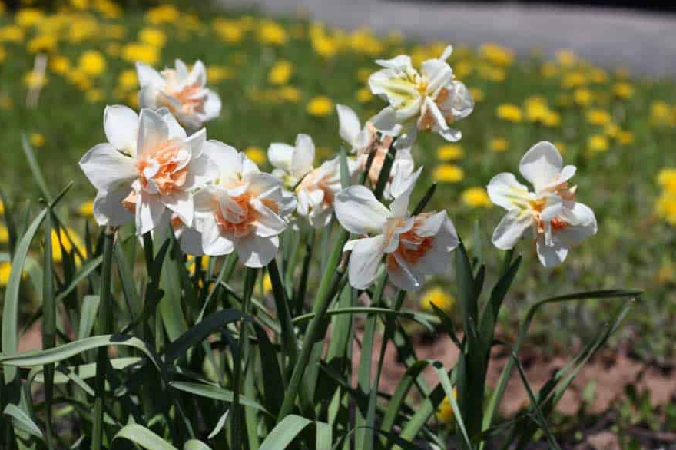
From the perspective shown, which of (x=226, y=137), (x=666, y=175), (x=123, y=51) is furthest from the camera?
(x=123, y=51)

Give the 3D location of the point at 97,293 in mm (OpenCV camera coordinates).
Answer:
(-416, 119, 1710)

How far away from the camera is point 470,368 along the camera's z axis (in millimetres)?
1543

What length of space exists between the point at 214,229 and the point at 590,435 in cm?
131

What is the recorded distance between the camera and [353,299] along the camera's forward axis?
5.09 feet

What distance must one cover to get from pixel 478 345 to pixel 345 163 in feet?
1.13

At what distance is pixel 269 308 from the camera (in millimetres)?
2669

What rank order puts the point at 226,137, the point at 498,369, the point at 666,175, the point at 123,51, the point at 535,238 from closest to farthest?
the point at 535,238 < the point at 498,369 < the point at 666,175 < the point at 226,137 < the point at 123,51

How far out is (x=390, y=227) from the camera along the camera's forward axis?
4.16 feet

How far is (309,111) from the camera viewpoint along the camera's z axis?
183 inches

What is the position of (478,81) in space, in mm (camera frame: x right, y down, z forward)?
(793, -810, 5595)

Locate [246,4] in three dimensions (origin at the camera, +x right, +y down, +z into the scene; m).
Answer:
(-0.80, -1.93, 8.67)

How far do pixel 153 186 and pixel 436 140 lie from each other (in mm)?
3152

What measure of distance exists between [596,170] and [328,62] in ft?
7.44

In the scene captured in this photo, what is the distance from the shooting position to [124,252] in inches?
63.4

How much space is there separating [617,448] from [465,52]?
4621 mm

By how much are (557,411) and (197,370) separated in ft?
3.65

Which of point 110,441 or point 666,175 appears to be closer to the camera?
point 110,441

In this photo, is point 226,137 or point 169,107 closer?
point 169,107

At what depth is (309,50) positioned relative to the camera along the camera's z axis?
6290 mm

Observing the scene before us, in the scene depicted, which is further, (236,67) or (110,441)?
(236,67)

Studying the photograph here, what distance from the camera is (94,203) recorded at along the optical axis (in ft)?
4.13

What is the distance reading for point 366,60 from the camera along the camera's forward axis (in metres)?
5.99
